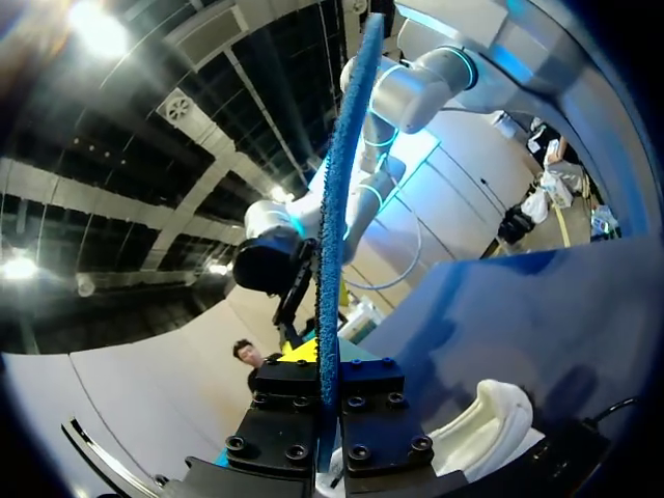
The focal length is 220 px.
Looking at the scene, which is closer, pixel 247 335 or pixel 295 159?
pixel 247 335

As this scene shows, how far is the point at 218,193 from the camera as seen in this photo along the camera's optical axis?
14.099 ft

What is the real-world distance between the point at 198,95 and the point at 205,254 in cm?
412.0

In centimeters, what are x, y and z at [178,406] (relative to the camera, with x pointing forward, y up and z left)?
(130.0, -142.0, 141.1)

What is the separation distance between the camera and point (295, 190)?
591.8cm

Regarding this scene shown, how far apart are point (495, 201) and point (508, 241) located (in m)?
0.49

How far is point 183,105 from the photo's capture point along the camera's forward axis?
224.1 centimetres

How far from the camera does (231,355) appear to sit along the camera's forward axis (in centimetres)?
219.3

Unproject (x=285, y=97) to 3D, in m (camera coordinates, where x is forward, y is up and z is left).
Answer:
(3.557, 3.185, 0.900)

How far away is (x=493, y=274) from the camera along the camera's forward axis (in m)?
0.46

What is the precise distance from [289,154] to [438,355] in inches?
214.61

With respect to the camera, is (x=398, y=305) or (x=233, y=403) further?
(x=233, y=403)

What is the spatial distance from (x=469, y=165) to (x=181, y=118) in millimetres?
4137

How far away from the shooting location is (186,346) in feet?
6.26

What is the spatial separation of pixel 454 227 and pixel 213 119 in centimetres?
402.8

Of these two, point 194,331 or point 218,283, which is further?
point 218,283

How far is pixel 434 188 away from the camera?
201.3cm

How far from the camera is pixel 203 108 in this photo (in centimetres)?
259.1

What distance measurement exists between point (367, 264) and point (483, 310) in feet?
5.90

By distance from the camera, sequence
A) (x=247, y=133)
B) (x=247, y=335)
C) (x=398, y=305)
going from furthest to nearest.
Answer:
1. (x=247, y=133)
2. (x=247, y=335)
3. (x=398, y=305)

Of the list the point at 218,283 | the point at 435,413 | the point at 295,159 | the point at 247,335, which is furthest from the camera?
the point at 218,283

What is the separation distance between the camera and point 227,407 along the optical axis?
1.69 meters

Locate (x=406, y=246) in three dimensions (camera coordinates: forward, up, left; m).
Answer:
(2.097, 0.076, -0.756)
